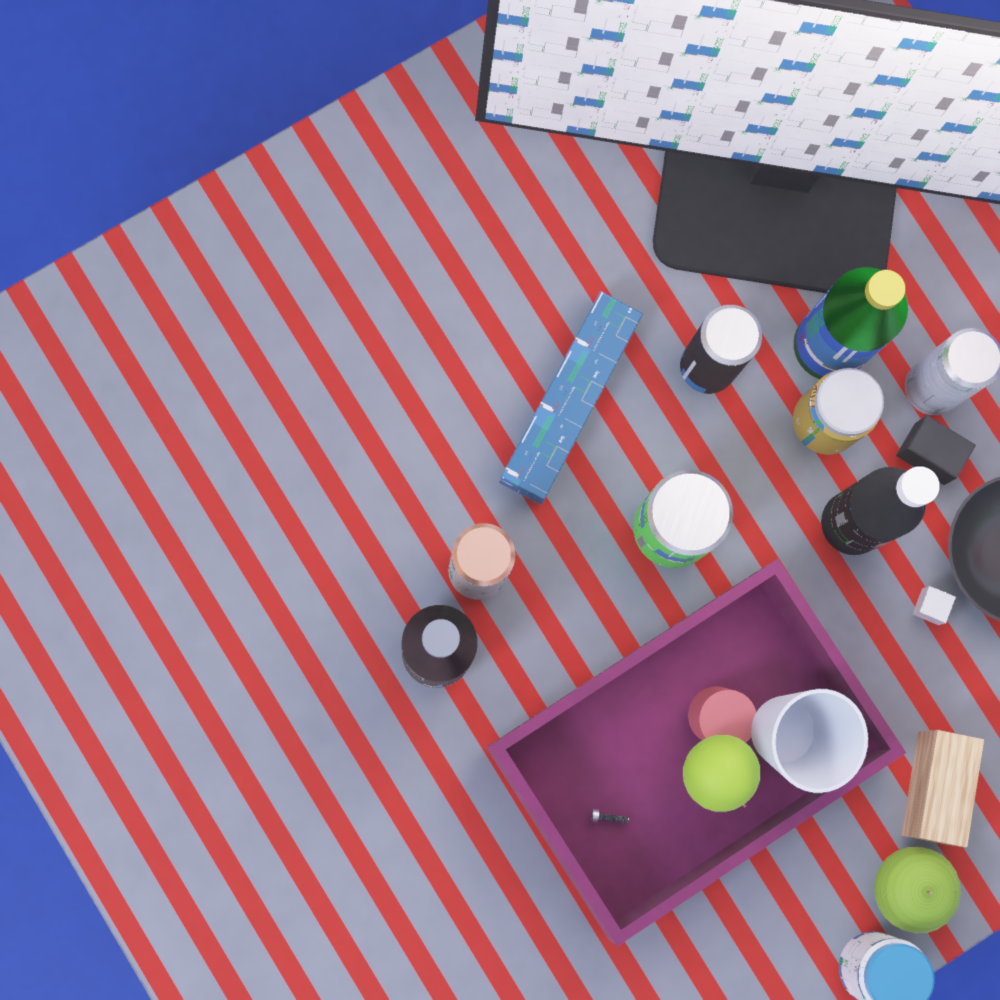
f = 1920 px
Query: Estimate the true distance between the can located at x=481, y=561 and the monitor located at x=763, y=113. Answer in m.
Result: 0.44 m
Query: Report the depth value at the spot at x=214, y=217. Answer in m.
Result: 1.77 m
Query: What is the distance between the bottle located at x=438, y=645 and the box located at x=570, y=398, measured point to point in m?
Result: 0.30 m
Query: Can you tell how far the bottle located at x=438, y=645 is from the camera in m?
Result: 1.54 m
